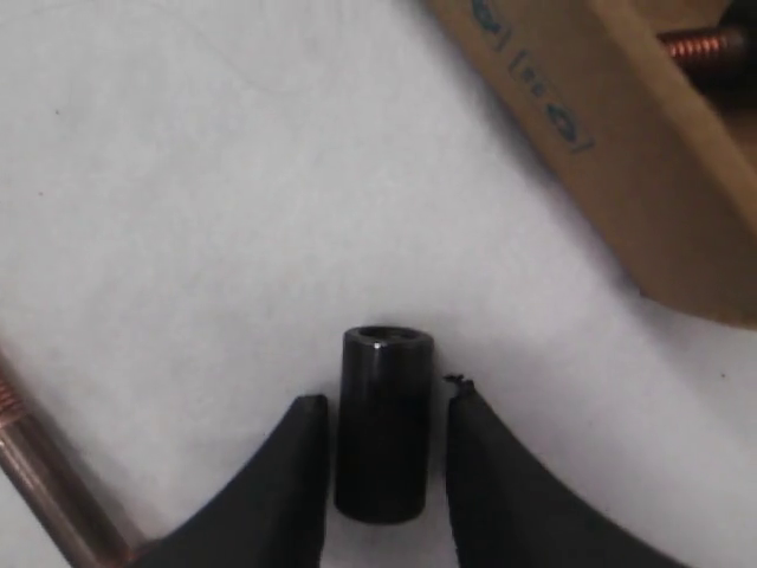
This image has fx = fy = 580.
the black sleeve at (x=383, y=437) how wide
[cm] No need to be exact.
Probably around 2 cm.
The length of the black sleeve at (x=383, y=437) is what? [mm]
37 mm, roughly.
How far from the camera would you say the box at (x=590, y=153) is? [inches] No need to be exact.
Estimated at 4 in.
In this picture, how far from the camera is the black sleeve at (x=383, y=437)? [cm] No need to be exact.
Close to 11 cm.
